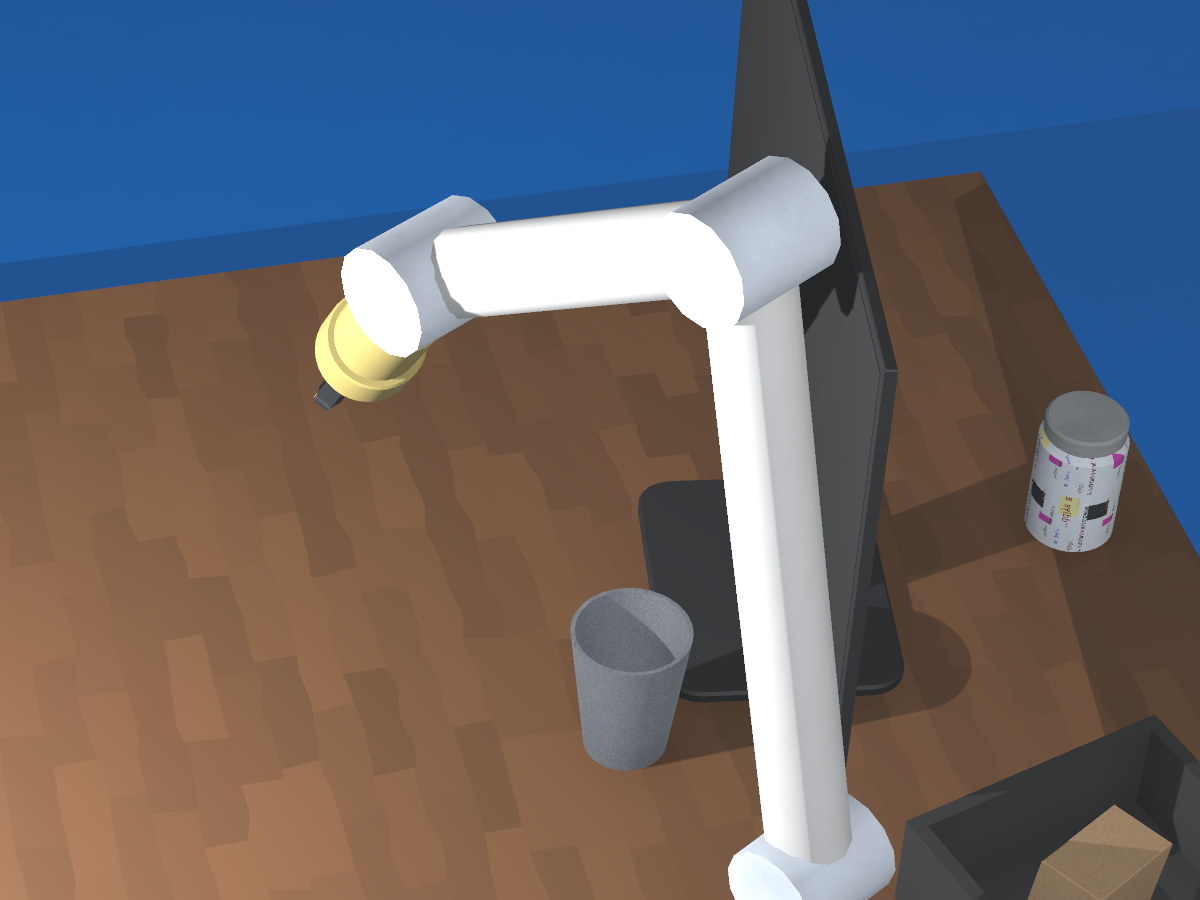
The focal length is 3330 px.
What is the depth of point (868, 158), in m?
4.249
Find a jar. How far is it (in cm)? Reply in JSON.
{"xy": [1077, 471], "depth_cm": 237.7}
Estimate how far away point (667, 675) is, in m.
2.192
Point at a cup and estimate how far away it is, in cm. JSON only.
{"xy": [629, 673], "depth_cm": 218.1}
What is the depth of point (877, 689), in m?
2.316
